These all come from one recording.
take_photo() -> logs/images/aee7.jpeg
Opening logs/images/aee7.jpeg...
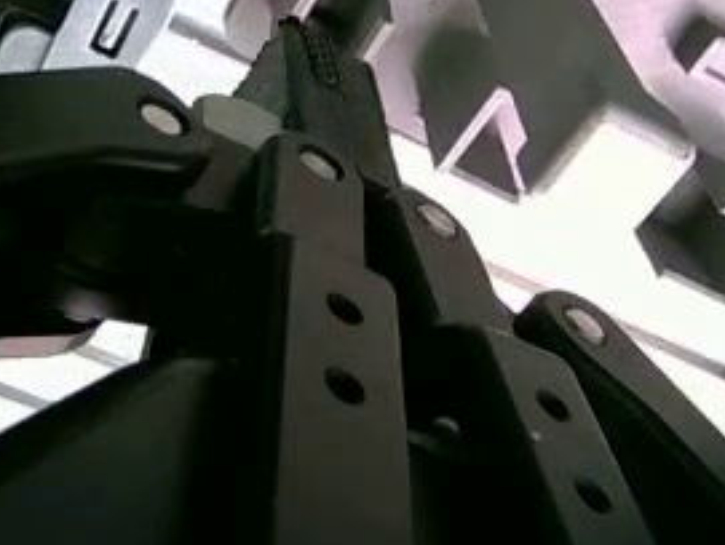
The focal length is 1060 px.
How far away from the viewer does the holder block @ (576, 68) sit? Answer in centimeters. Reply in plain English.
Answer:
Looks like 25.1cm.
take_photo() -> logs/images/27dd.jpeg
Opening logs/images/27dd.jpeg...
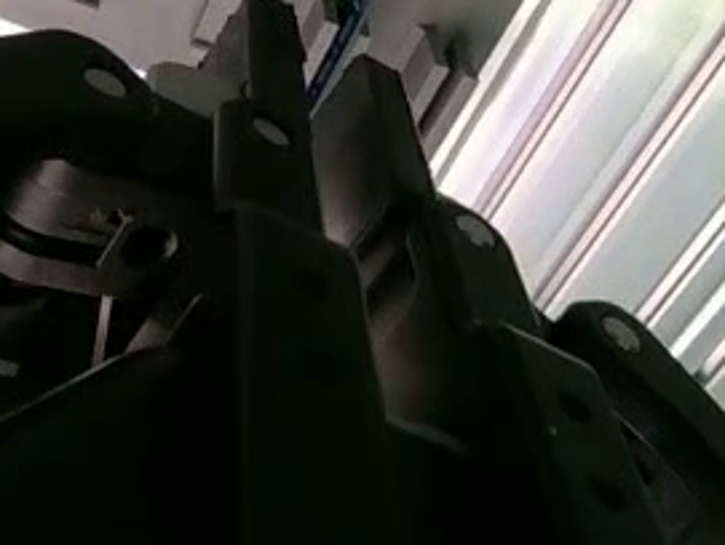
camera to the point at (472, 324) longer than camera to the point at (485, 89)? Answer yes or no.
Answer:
no
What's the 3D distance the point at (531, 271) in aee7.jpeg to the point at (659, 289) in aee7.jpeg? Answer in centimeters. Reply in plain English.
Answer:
They're about 5.4cm apart.
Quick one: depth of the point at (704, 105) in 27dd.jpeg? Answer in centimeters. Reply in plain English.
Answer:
It's roughly 36.4cm from the lens.
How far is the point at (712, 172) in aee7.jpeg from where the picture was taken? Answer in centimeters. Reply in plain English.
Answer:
The depth is 39.0cm.
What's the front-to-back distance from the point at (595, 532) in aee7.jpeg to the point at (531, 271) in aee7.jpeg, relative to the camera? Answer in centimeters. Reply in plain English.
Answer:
35.7cm farther.
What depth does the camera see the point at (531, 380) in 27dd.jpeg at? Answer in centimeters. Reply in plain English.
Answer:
Depth: 9.9cm.
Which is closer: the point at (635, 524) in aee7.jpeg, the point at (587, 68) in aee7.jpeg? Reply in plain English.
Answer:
It's the point at (635, 524) in aee7.jpeg.
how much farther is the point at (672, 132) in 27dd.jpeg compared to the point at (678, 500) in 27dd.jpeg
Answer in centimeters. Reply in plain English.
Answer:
Something like 25.7cm.
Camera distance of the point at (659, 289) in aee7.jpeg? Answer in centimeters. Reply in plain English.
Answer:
About 45.2cm from the camera.
